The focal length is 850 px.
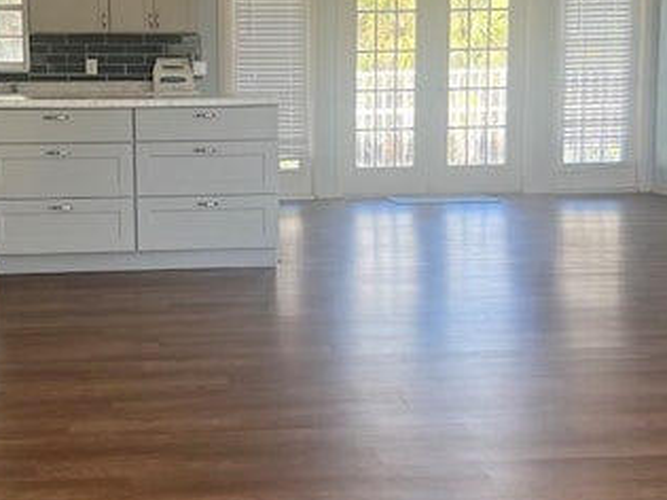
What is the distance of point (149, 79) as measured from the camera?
6703 mm

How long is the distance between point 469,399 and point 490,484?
57 centimetres

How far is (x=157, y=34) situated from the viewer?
6.66m

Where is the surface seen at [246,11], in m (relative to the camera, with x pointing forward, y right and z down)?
(6.84, -0.72, -1.97)

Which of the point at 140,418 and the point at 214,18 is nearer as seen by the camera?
the point at 140,418

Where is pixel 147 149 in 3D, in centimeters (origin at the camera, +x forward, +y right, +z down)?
(435, -98, -53)

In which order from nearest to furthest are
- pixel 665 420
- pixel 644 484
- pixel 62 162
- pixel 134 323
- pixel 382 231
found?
pixel 644 484 → pixel 665 420 → pixel 134 323 → pixel 62 162 → pixel 382 231

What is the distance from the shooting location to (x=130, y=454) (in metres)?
2.28

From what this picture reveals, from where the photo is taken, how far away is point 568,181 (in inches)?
302

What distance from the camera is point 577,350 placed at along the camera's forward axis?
3314 millimetres

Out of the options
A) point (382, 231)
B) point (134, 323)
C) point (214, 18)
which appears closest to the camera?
point (134, 323)

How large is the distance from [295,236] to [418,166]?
216cm

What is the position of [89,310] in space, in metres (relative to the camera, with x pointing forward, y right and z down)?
(3.69, -1.09, 0.27)

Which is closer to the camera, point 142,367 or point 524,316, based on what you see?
point 142,367

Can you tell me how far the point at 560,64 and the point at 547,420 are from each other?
540 cm

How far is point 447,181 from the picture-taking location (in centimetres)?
746

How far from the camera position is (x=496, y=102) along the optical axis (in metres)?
7.43

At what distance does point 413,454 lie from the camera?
2.37 metres

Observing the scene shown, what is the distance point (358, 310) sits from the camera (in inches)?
149

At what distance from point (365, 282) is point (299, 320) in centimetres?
75

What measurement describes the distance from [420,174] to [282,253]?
2674 mm

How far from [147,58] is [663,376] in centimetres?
488

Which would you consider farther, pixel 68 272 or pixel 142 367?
pixel 68 272
